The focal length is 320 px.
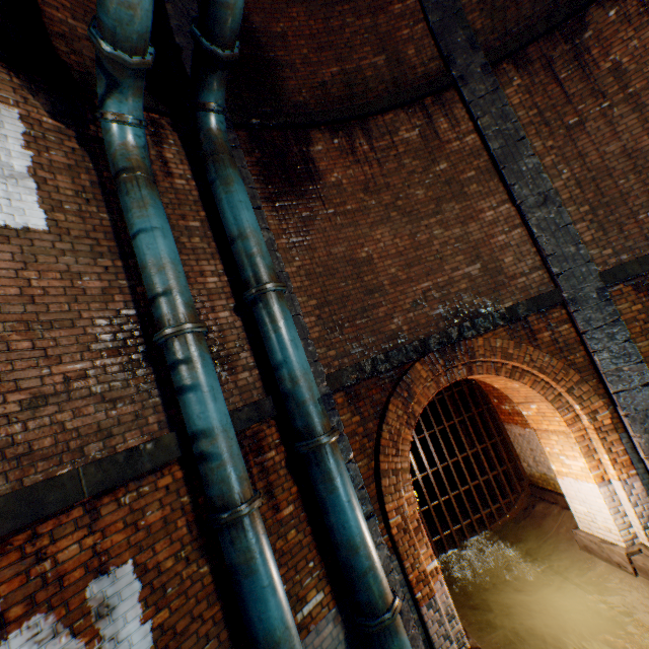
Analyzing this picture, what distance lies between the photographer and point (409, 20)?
22.9ft

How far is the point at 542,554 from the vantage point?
266 inches

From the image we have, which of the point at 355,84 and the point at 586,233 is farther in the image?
the point at 355,84

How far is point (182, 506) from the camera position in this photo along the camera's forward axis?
347 centimetres

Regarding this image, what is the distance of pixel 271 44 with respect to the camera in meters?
6.54

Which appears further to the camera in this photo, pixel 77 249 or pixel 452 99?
pixel 452 99

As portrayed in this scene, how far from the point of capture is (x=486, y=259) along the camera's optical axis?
638 cm

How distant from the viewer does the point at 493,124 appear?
6461 millimetres

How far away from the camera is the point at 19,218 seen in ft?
11.0

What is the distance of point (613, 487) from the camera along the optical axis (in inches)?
226

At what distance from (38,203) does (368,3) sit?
769 cm

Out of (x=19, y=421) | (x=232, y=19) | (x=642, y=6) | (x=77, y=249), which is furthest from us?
(x=642, y=6)

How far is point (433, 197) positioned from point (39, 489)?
718cm

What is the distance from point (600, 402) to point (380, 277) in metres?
4.46

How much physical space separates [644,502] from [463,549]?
3.92 meters

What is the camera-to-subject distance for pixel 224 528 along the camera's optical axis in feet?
10.7

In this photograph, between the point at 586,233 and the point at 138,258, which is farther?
the point at 586,233

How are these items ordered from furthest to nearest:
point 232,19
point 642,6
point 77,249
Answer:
point 642,6 → point 232,19 → point 77,249

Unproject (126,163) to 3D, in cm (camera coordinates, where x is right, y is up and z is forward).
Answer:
(-237, 192, 388)

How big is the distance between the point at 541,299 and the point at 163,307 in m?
6.38

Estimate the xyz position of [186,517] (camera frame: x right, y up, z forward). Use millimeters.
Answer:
(-1477, -2062, 3463)

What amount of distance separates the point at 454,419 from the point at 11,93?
392 inches

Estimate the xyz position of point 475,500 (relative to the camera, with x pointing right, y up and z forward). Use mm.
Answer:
(3807, -4448, 8203)
